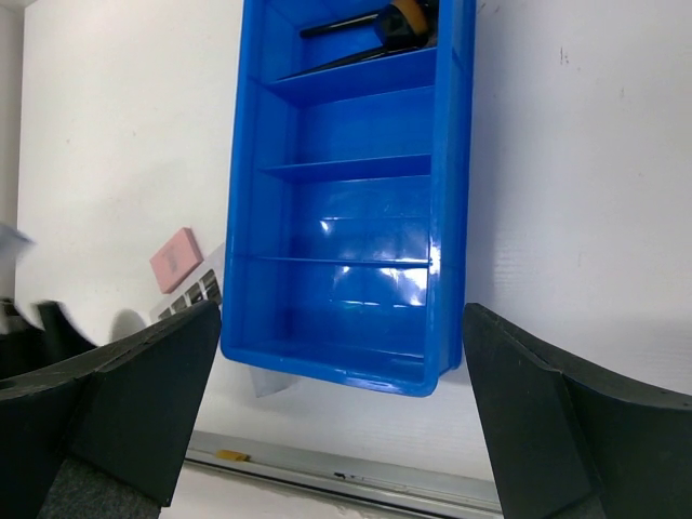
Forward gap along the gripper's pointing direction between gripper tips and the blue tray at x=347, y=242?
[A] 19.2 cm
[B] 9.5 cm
A
